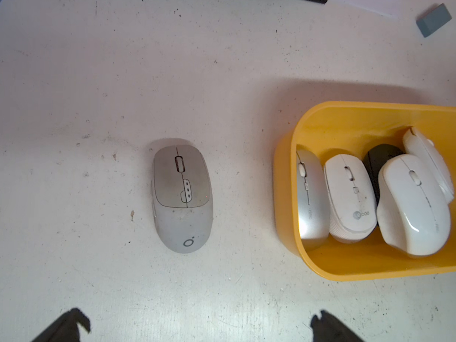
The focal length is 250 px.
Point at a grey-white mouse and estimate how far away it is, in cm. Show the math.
Location: (181, 178)
Edge pixels: (152, 201), (211, 196)
Apparent span = sqrt((211 - 152)^2 + (201 - 196)^2) = 59 px
Physical span: about 6.0 cm
Distance from the camera = focal length * physical span / apparent span = 250 * 6.0 / 59 = 25.4 cm
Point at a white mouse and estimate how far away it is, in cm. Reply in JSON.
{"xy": [412, 209], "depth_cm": 25.8}
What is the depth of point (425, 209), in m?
0.259
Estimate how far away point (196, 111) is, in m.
0.291
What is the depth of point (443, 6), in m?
0.342
